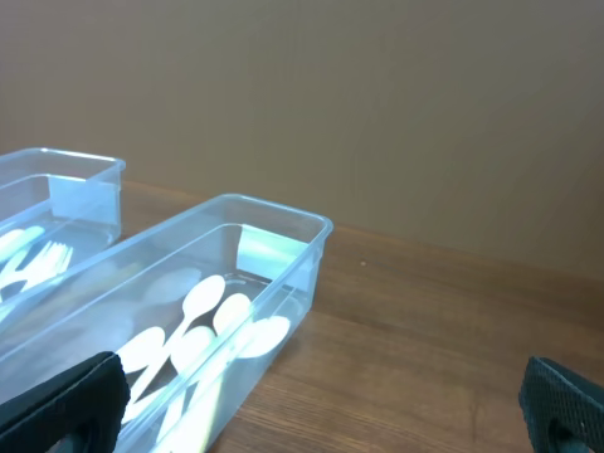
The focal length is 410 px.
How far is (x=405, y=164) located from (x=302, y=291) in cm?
27.9

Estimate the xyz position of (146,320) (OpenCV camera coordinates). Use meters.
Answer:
(-0.146, 0.089, 0.393)

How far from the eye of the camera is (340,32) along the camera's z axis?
0.53m

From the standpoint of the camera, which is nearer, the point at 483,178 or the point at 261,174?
the point at 483,178

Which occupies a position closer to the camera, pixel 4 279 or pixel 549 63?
pixel 4 279

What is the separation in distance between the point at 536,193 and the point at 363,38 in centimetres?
31.1

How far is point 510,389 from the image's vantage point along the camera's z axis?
1.170 ft

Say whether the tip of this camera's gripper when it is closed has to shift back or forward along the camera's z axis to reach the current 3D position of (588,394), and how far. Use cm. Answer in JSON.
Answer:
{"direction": "back", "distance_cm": 2.4}

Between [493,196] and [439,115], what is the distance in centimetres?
13.8

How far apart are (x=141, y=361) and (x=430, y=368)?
253 millimetres

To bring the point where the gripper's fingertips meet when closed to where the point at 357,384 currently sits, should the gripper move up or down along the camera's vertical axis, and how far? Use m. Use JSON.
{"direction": "down", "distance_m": 0.101}

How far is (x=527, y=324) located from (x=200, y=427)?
0.37 meters

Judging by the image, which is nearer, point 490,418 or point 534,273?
point 490,418

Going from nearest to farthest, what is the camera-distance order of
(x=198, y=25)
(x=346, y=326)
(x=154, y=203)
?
(x=346, y=326) → (x=198, y=25) → (x=154, y=203)

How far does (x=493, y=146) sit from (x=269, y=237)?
1.061ft

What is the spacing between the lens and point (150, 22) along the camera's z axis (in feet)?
1.98

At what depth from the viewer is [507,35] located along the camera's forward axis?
18.56 inches

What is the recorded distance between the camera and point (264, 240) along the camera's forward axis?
0.45m

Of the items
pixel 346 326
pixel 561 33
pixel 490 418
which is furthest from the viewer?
pixel 561 33

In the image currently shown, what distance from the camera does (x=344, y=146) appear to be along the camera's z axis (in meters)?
0.59

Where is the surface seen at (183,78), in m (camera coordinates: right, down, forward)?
(-0.179, -0.224, 0.626)

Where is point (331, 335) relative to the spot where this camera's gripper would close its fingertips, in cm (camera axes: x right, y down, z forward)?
(2.5, 7.3, 30.8)

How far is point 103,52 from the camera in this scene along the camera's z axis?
648 mm

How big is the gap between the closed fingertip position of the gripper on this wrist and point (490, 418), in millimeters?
302

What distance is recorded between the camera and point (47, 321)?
35.2 centimetres

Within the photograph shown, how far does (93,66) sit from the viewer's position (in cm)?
66.4

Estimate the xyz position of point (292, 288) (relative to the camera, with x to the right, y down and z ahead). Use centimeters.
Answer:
(-0.8, 5.5, 36.0)
